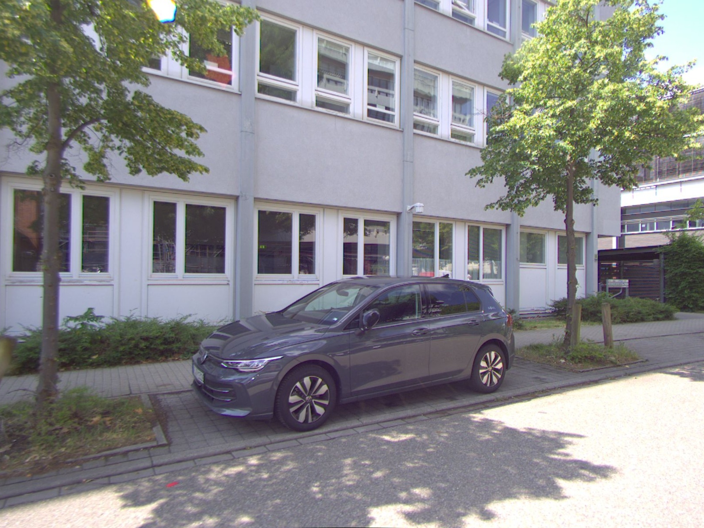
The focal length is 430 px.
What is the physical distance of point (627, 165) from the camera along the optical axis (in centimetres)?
821

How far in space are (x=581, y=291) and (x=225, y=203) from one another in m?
14.1

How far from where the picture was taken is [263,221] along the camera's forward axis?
17.6 m

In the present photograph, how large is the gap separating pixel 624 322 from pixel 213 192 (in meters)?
11.9

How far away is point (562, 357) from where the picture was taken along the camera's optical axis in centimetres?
751

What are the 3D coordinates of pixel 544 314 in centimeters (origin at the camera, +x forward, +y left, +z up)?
(1514, -671, -169)

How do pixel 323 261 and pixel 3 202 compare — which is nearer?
pixel 3 202

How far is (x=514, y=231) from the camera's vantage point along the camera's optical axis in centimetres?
1462

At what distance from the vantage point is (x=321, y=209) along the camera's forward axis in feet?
36.6

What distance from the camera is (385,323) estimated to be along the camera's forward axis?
4.75 m

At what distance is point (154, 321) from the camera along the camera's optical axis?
766cm

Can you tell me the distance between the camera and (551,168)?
850 cm

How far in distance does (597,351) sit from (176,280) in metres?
8.25

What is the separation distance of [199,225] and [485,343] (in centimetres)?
1326

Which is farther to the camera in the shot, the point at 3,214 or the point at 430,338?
the point at 3,214

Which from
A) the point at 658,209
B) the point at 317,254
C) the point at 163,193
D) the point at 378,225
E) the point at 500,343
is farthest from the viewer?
the point at 658,209

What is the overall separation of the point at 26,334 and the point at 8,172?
2.84 m

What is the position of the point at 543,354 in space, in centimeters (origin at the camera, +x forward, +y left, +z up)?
(765, -337, -154)

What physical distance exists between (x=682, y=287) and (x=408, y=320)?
18.2 metres

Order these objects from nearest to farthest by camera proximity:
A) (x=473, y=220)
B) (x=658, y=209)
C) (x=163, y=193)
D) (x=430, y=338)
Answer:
(x=430, y=338) < (x=163, y=193) < (x=473, y=220) < (x=658, y=209)

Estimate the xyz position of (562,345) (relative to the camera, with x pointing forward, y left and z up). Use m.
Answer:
(8.04, -3.91, -1.45)

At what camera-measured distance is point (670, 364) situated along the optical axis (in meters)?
7.42
